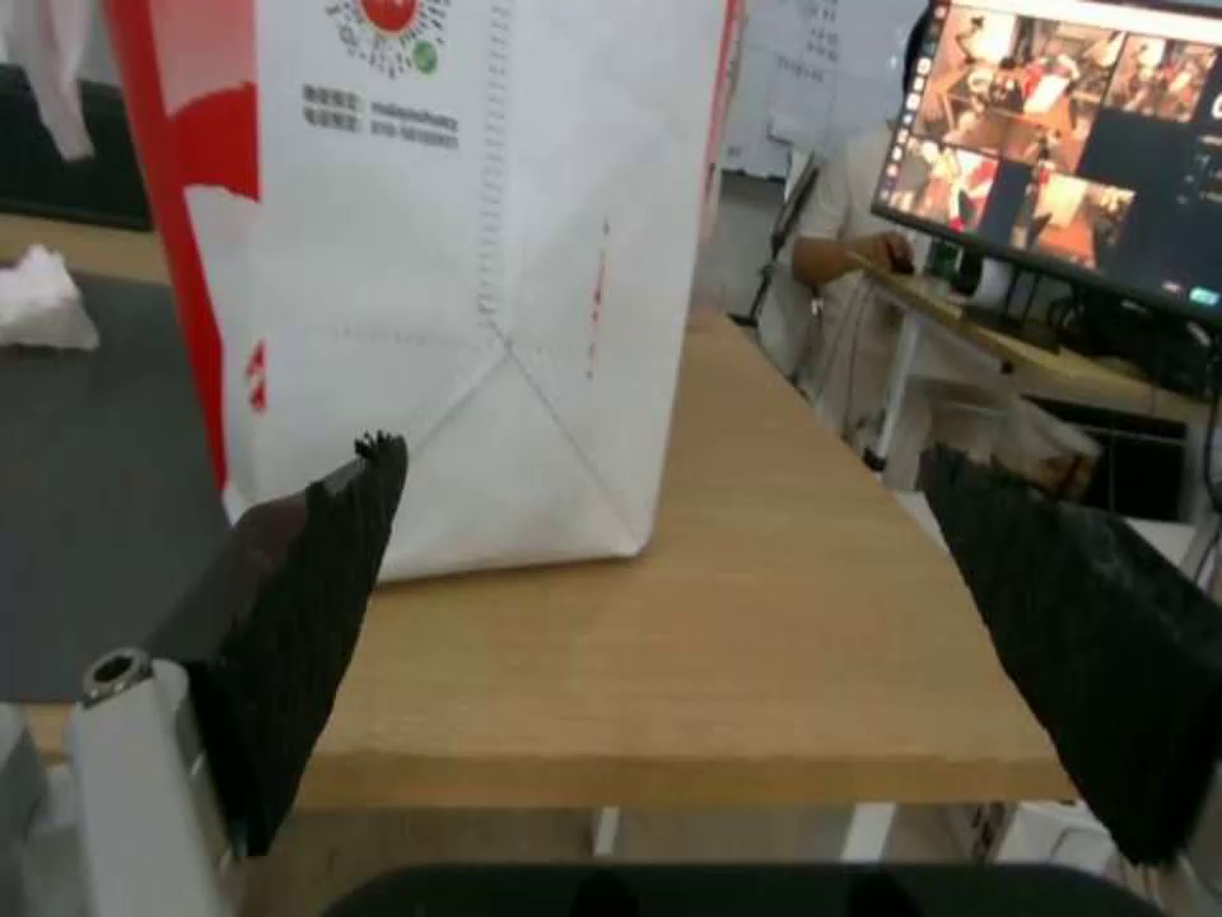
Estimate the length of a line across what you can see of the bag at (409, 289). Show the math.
True span ≈ 24.0 cm
Edge pixels: (176, 289), (689, 289)
Apparent span = 689 - 176 = 513 px
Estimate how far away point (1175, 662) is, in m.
0.073
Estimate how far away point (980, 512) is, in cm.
10.3
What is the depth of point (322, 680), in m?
0.090
